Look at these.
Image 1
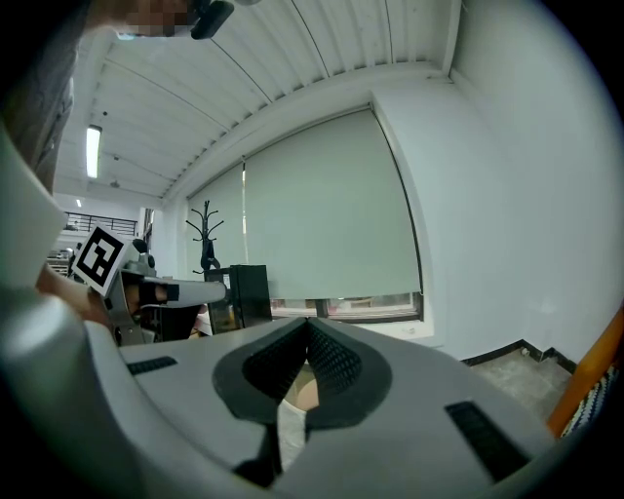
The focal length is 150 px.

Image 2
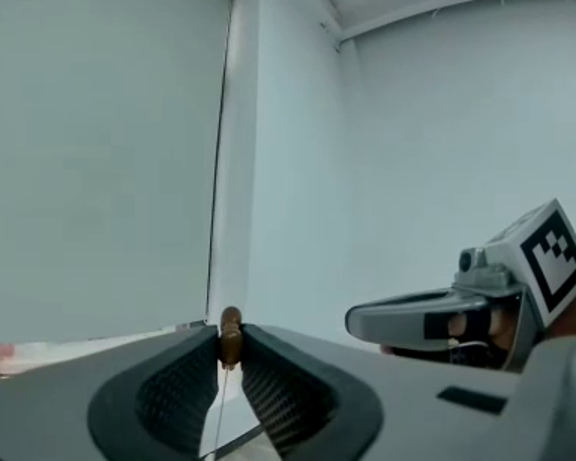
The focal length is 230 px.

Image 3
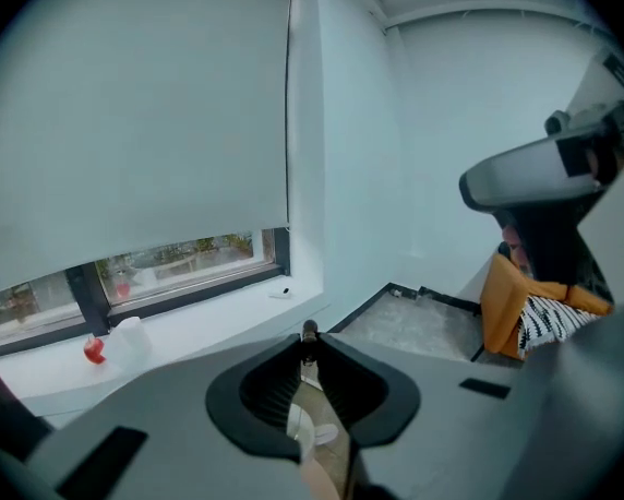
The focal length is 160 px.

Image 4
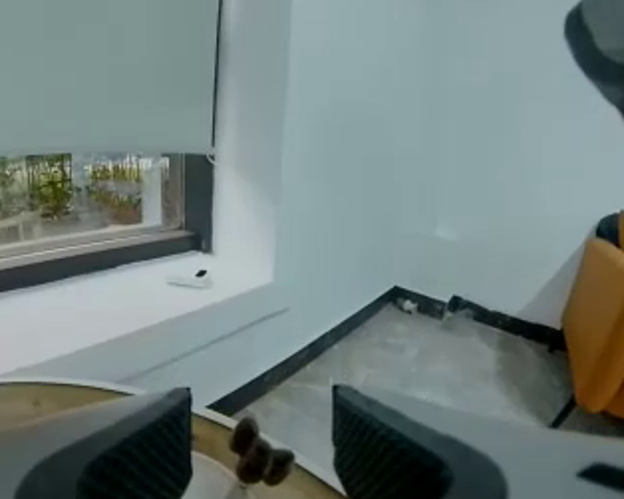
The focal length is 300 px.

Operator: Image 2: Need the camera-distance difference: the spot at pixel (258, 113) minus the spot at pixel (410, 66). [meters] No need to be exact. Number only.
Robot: -0.6
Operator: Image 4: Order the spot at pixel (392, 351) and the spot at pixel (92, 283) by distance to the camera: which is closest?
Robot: spot at pixel (92, 283)
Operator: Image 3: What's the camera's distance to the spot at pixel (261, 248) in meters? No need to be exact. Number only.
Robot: 1.0
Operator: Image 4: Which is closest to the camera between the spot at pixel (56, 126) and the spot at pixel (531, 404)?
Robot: spot at pixel (56, 126)
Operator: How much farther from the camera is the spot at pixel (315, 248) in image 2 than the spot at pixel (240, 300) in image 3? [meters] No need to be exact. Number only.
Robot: 0.6
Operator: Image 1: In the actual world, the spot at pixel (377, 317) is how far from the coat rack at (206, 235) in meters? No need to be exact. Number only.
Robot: 1.8
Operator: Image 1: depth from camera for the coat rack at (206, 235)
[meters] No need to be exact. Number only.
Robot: 1.3
